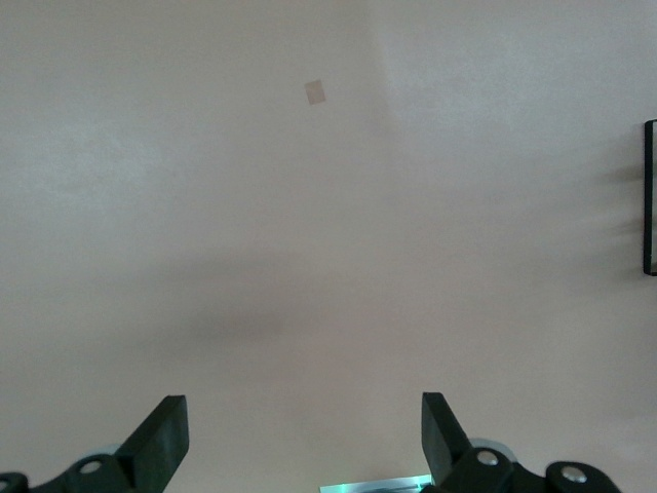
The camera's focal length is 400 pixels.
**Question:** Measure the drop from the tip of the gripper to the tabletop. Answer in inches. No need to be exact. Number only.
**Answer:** 17

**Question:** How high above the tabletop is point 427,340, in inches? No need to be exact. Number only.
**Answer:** 0

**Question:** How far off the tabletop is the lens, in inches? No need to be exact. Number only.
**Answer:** 23

